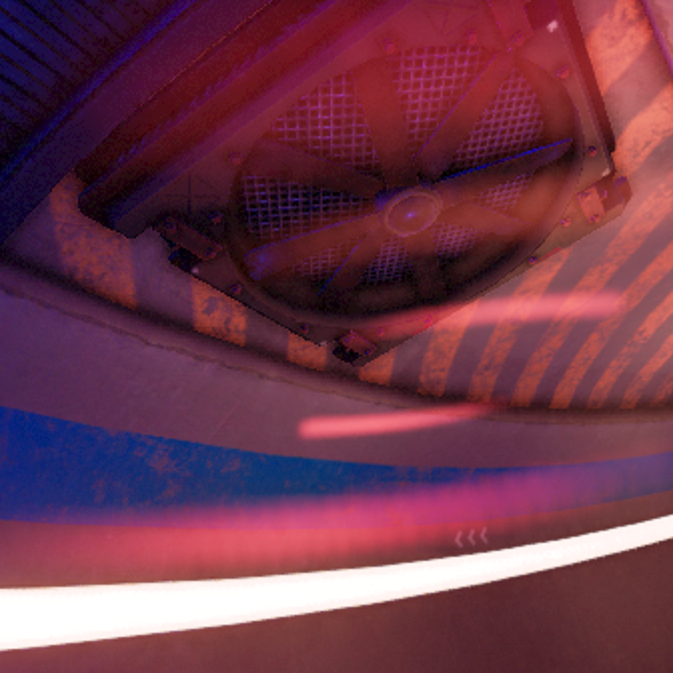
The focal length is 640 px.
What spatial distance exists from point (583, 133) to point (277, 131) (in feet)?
13.1

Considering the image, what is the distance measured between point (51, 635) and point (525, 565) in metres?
13.3

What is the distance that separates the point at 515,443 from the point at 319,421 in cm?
694

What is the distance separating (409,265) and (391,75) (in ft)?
12.0

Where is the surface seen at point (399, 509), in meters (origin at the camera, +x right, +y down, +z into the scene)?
(1.63, 4.32, 15.58)

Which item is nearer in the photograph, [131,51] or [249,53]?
[131,51]

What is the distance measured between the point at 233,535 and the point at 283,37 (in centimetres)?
893

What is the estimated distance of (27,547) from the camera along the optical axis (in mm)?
9820

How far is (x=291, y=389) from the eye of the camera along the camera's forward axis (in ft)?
39.8

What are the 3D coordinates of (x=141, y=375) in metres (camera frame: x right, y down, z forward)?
(-2.85, 0.63, 10.30)

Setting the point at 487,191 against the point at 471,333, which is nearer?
the point at 487,191

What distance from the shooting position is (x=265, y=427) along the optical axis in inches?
485

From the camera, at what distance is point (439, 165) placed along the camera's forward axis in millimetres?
8764

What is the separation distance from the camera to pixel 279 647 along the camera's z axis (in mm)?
12342

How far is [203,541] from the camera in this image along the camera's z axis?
471 inches

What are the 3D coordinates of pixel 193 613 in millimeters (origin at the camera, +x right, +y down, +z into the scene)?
(-2527, 5114, 12022)

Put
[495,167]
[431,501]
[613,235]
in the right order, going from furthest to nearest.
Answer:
[431,501] → [613,235] → [495,167]

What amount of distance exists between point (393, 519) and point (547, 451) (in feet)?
18.9

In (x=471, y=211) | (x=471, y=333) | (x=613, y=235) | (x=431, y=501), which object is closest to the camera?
(x=471, y=211)

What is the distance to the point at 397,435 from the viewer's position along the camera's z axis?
1458cm

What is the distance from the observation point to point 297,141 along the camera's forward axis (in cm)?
830

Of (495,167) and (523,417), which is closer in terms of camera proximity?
(495,167)

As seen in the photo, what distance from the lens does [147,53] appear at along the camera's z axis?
6790 mm
